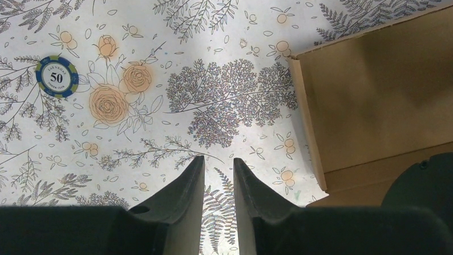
- jaw tips to the box at column 379, row 81 forward along the gripper's pointing direction: 0.100 m
- jaw tips to the small poker chip at column 56, row 73 forward along the gripper's pointing direction: 0.110 m
- the small poker chip at column 56, row 73 lateral side vs the fingertips: left
